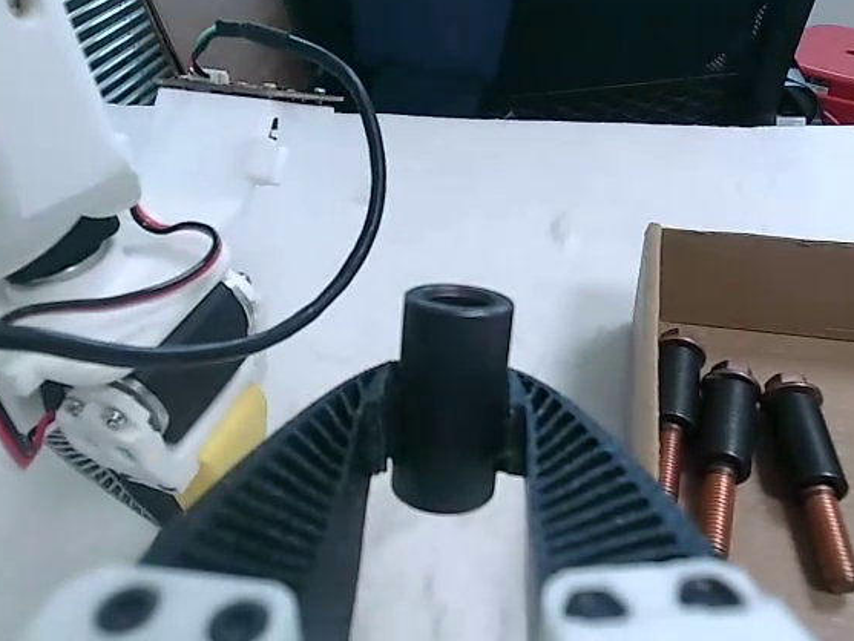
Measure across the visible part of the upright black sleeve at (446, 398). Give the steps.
Physical size ≈ 2.1 cm
Endpoints: (396, 394), (509, 404)
Size in the image = sqrt((509 - 396)^2 + (404 - 394)^2) = 113 px
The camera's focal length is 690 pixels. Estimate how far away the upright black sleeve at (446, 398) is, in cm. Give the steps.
Distance from the camera = focal length * physical size / size in the image = 690 * 2.1 / 113 = 12.8 cm
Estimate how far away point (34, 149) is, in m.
0.131
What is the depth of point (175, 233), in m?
0.176
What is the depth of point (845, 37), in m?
1.343
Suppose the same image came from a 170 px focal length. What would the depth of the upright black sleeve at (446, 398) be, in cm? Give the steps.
Distance from the camera = focal length * physical size / size in the image = 170 * 2.1 / 113 = 3.2 cm
